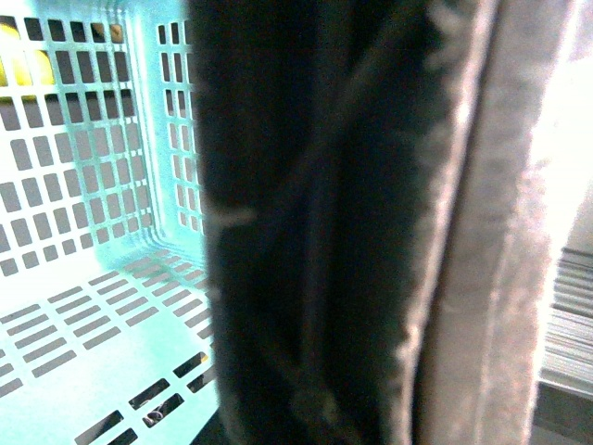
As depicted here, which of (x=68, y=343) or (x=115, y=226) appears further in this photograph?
(x=115, y=226)

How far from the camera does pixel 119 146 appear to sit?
0.32 metres

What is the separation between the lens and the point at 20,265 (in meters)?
0.28

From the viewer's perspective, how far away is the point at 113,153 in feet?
1.00

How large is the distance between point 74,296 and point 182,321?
0.09m

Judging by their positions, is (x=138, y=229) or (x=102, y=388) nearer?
(x=102, y=388)

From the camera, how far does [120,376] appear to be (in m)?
0.23

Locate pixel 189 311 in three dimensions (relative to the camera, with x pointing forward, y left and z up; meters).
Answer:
(0.277, 0.080, -0.063)

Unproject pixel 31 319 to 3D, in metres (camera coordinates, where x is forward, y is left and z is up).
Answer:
(0.263, 0.191, -0.066)

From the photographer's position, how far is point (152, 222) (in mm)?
337

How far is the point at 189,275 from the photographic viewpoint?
0.31 metres

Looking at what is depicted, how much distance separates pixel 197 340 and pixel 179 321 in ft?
0.08

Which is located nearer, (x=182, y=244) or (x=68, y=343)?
(x=68, y=343)

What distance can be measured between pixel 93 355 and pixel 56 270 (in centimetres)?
9.3

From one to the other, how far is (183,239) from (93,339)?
4.61 inches

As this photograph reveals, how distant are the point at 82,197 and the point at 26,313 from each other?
0.309 ft

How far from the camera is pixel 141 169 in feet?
1.04

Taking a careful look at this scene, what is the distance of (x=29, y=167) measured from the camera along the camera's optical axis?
0.878 feet

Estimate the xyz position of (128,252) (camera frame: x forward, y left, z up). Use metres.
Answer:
(0.324, 0.148, -0.022)

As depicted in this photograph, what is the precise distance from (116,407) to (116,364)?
0.092ft

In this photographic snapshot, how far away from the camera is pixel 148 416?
22.8 cm
